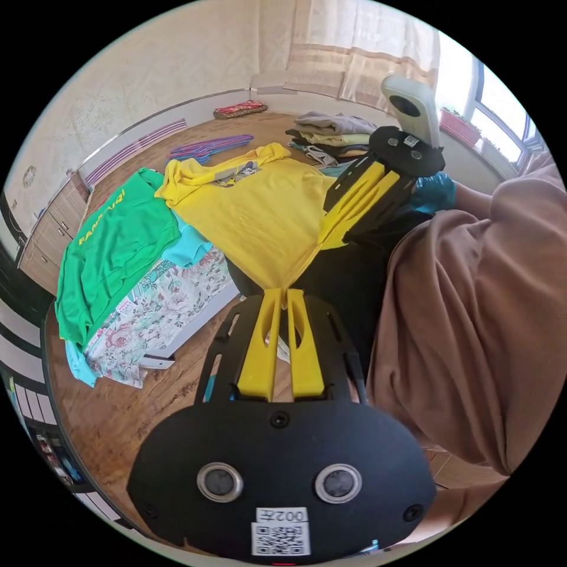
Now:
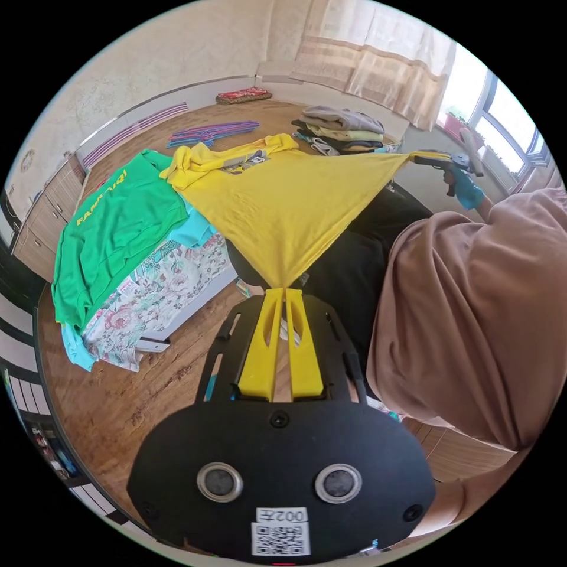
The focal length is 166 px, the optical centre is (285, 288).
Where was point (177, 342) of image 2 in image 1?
[182, 359]
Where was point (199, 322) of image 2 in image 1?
[203, 339]
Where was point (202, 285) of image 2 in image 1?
[203, 303]
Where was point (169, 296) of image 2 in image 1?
[169, 315]
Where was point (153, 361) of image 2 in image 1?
[158, 378]
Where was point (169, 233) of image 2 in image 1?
[163, 253]
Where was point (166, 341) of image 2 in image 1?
[171, 358]
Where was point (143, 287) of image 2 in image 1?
[142, 306]
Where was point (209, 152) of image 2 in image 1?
[200, 166]
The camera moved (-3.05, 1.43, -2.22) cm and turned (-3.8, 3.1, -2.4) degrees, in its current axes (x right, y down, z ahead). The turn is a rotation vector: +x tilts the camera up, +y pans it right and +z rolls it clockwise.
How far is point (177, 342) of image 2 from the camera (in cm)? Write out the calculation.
Match in image 1: (182, 359)
Lens distortion: too large to triangulate
Depth ≈ 81.5 cm
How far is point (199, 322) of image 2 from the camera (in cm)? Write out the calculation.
Match in image 1: (203, 339)
Lens distortion: too large to triangulate
Depth ≈ 87.2 cm
